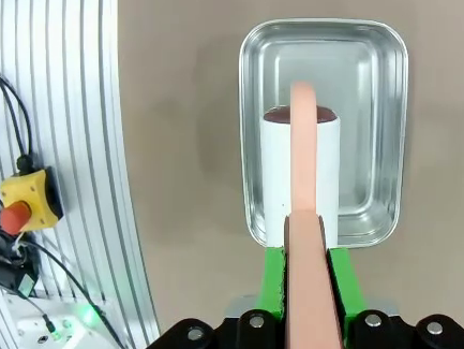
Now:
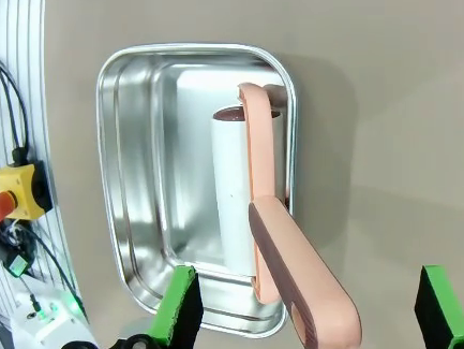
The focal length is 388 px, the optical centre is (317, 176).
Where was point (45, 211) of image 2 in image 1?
[58, 218]
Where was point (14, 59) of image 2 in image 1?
[12, 64]
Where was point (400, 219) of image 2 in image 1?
[445, 145]
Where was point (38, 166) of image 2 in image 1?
[47, 172]
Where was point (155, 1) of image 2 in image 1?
out of view
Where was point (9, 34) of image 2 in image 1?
[4, 39]
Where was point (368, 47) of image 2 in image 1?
[419, 28]
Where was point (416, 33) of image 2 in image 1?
[447, 19]
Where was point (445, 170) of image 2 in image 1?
out of view
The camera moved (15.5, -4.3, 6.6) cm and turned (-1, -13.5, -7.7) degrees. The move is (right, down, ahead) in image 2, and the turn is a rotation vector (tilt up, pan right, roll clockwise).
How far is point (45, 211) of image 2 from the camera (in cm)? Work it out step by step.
Match in image 1: (58, 218)
Lens distortion: too large to triangulate
Depth ≈ 48.9 cm
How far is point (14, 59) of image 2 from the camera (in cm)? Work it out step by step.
Match in image 1: (12, 64)
Lens distortion: too large to triangulate
Depth ≈ 44.3 cm
